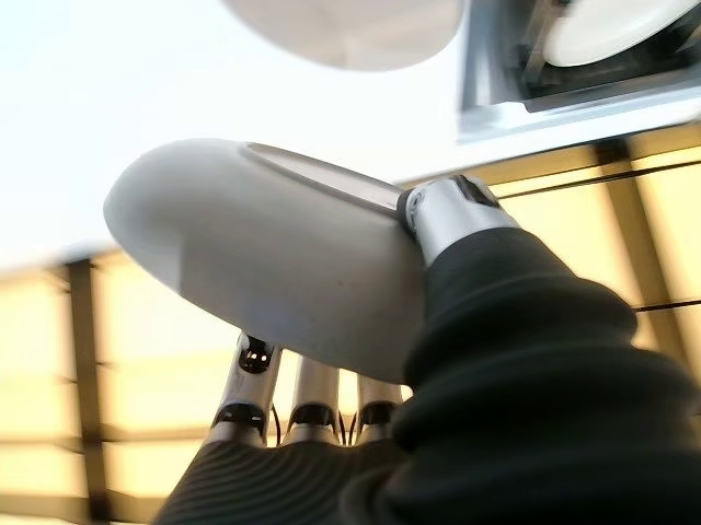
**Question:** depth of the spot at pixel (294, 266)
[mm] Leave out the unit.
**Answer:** 93

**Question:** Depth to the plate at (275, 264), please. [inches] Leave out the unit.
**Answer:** 4

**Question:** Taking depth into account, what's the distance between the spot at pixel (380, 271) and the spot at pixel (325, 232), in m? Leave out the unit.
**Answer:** 0.02

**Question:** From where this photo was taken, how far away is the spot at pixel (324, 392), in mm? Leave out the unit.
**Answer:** 106

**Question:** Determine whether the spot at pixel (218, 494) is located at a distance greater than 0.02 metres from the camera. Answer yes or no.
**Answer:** Yes.

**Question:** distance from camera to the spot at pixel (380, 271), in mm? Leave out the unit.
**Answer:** 91

